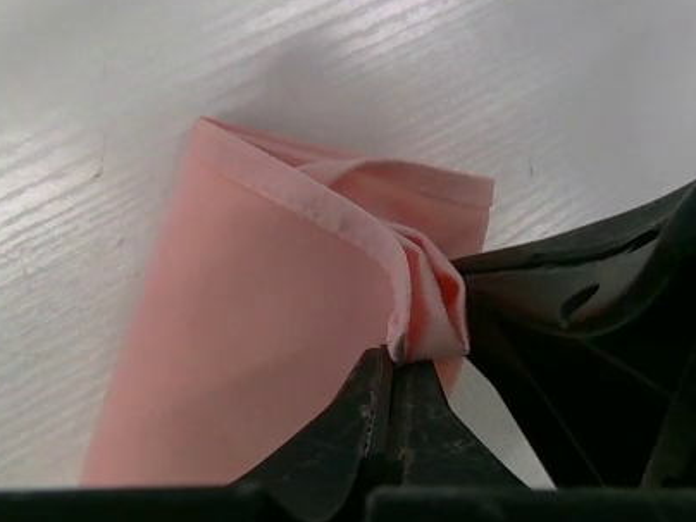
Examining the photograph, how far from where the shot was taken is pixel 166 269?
6.78 inches

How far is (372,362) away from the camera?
13.3cm

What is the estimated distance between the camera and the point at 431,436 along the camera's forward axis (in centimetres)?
9.3

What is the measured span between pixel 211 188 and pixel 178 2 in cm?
4.5

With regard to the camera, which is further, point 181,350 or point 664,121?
point 664,121

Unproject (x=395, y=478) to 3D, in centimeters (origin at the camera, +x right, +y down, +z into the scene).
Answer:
(0.6, 2.6, 7.9)

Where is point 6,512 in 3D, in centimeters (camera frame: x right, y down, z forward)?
(-1.7, 1.3, 3.5)

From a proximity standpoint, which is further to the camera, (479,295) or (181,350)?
(181,350)

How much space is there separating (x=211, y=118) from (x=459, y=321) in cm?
8.2

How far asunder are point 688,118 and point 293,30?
128 millimetres

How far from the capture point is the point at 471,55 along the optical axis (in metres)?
0.188

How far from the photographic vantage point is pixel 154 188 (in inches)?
6.78

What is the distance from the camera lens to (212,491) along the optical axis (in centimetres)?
3.5

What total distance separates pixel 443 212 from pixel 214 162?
2.44 inches

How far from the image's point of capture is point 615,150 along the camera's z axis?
203 millimetres

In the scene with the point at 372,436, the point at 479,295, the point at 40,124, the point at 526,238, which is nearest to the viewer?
the point at 372,436

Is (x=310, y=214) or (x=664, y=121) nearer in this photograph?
(x=310, y=214)

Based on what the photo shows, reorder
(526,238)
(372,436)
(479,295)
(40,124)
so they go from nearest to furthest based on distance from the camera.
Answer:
(372,436), (479,295), (40,124), (526,238)

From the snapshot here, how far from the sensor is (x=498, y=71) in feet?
0.625

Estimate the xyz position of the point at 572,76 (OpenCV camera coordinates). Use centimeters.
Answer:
(6.7, -5.5, 19.7)

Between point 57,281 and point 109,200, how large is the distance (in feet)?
0.075

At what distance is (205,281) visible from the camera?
6.77 inches

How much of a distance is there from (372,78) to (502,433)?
11.3 cm
